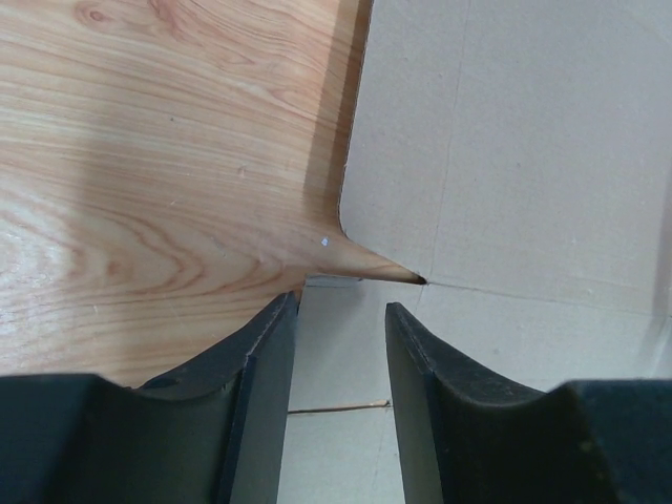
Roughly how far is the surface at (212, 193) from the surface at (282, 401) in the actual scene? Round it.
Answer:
7 cm
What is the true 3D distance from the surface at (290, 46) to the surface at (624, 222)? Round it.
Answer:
25 cm
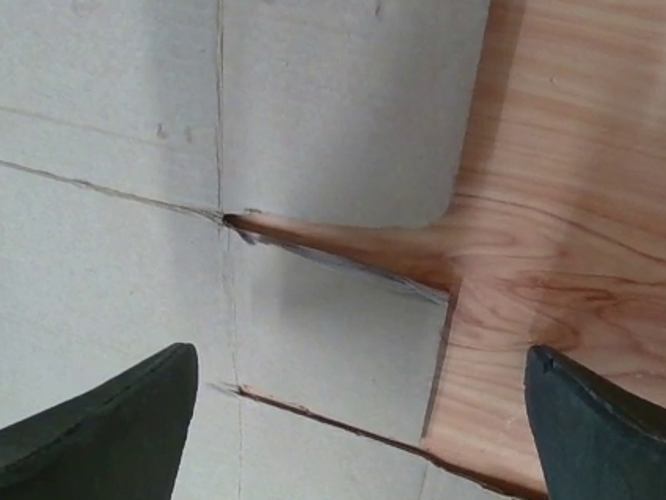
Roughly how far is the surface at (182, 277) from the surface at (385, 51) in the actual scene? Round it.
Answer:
9 cm
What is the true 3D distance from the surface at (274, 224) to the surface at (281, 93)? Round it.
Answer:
3 cm
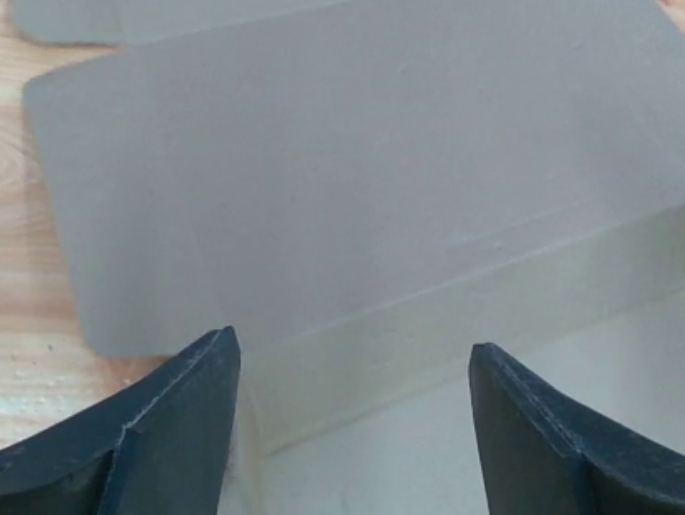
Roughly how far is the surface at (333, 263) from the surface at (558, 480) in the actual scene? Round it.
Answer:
25 cm
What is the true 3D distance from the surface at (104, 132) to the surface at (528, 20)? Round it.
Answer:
26 cm
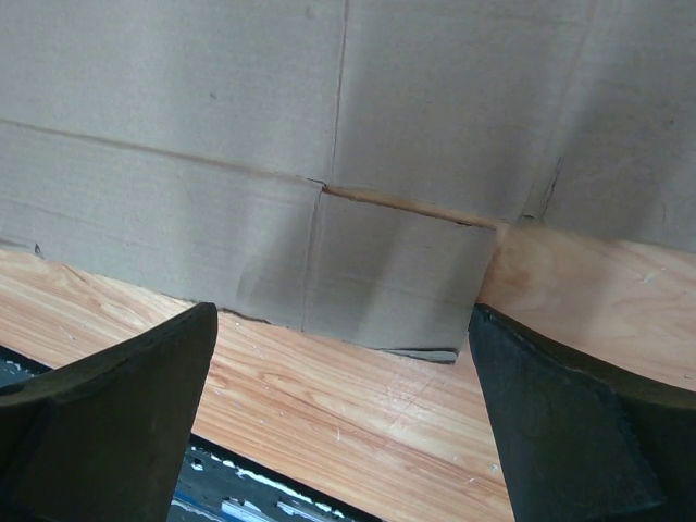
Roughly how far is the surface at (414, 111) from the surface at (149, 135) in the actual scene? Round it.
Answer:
10 cm
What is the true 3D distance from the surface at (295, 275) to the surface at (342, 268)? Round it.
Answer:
2 cm
